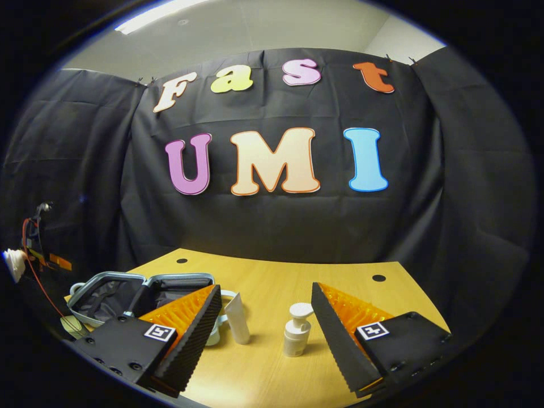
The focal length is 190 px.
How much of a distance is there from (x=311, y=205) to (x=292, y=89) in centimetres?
66.9

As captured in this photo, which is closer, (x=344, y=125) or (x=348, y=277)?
(x=348, y=277)

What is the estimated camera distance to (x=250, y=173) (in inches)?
28.75

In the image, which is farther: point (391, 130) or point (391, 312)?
point (391, 130)

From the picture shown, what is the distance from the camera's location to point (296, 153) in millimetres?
712

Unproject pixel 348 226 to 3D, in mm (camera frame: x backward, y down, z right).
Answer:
(-669, 102, 306)

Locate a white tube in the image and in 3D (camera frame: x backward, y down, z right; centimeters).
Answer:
(238, 326), at (-26.8, 26.4, -6.4)

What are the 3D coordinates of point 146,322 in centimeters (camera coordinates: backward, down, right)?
(-6.0, 7.3, -6.9)

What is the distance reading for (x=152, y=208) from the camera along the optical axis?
2.705 feet

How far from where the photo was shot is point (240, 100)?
0.770 meters

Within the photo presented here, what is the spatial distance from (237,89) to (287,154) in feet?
1.773

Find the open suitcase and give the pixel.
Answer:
[103,292]

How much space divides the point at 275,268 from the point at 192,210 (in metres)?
0.473

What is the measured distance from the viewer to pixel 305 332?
0.752 ft

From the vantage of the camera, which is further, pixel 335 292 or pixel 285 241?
pixel 285 241

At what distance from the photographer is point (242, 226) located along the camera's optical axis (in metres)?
0.753

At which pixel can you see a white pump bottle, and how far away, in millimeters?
(296,337), 229 millimeters

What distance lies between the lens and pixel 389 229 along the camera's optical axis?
639mm

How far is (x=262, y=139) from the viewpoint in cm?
73.3

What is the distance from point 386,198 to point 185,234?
94.1 centimetres
